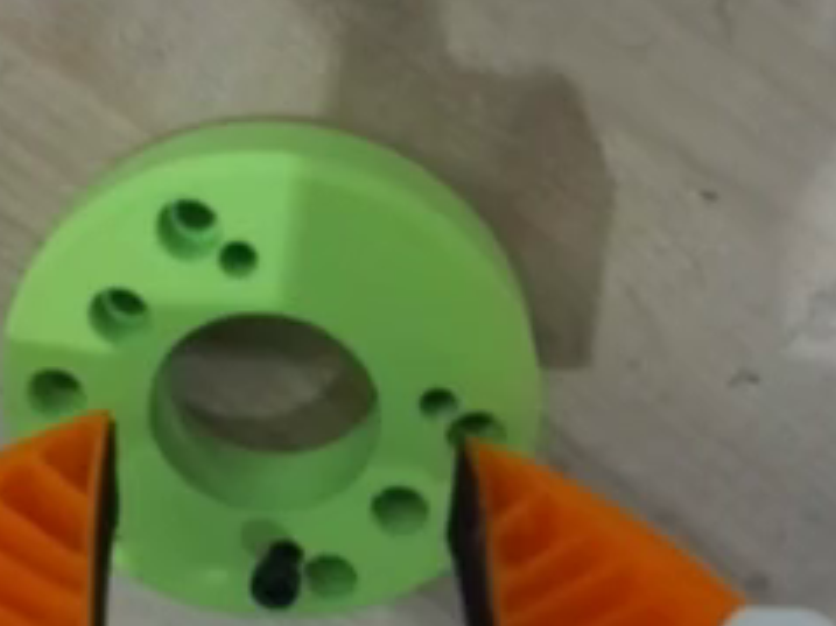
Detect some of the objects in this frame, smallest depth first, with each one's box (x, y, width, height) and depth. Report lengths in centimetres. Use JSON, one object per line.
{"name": "green plastic ring", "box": [3, 122, 539, 494], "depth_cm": 17.7}
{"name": "black screw", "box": [248, 539, 53, 70], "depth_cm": 20.9}

